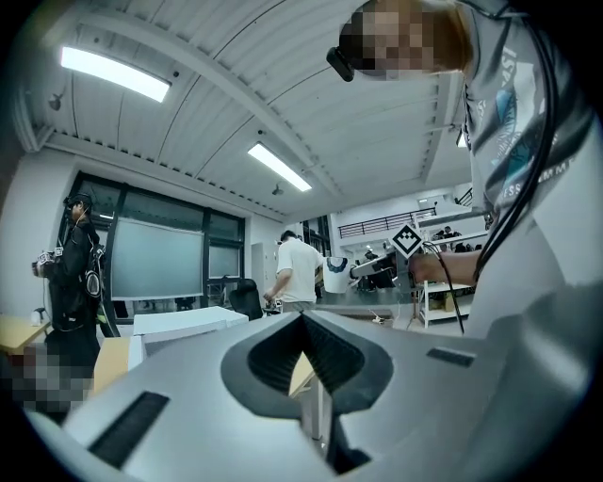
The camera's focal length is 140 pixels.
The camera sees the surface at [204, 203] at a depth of 8 ft.
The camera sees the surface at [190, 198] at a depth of 7 ft.
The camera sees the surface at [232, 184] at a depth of 8 ft.
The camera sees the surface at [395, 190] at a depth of 9 ft.
